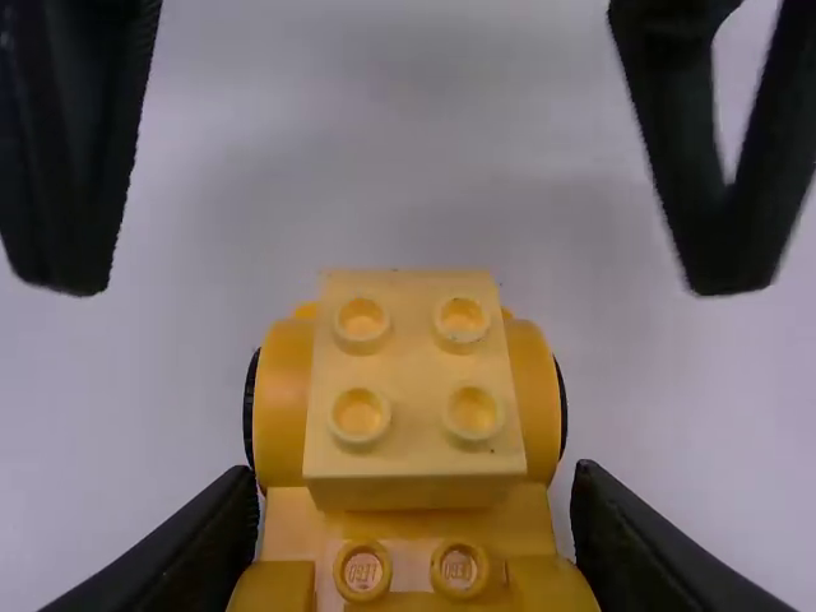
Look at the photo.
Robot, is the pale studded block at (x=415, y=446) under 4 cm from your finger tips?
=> Yes
